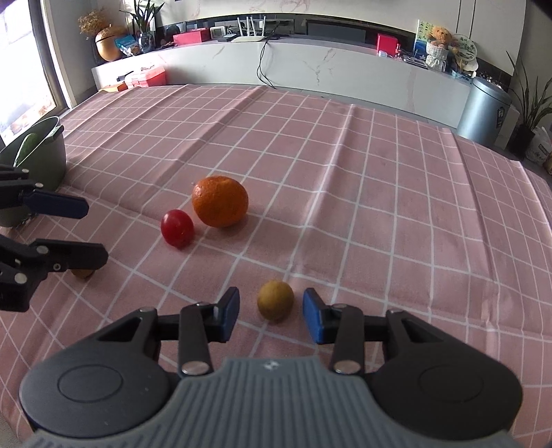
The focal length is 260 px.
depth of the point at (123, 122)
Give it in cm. 38.4 cm.
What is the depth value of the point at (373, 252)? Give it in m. 0.199 m.
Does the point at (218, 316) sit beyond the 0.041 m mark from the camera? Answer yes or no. Yes.
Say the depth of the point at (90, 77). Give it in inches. 70.1 in.
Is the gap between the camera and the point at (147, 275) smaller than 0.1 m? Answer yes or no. No.
